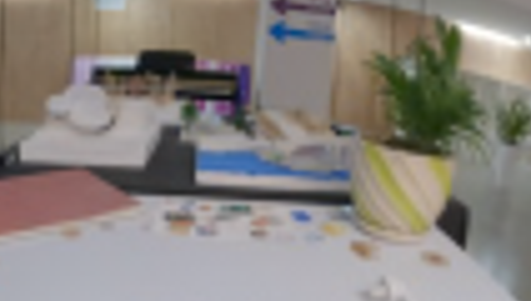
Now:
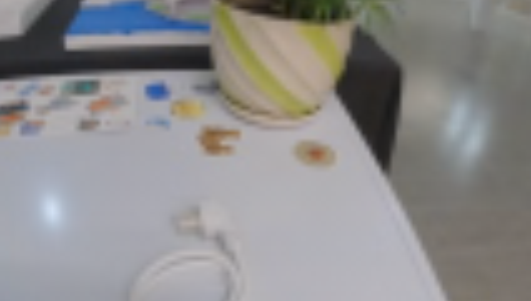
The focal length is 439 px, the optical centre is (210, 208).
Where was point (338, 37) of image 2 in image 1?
[450, 170]
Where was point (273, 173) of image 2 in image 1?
[413, 270]
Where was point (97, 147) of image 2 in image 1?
[275, 248]
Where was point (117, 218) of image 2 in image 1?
[317, 293]
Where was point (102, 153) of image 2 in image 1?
[281, 253]
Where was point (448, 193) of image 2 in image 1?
out of view
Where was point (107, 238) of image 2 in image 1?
out of view
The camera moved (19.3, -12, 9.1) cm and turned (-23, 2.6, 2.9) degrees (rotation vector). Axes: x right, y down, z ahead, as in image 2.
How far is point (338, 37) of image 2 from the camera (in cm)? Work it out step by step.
Same point in image 1: (450, 170)
Lens distortion: too large to triangulate
Depth by eye: about 45.5 cm
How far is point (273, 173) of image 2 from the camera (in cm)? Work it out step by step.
Same point in image 1: (413, 270)
Lens distortion: too large to triangulate
Depth by eye: about 48.2 cm
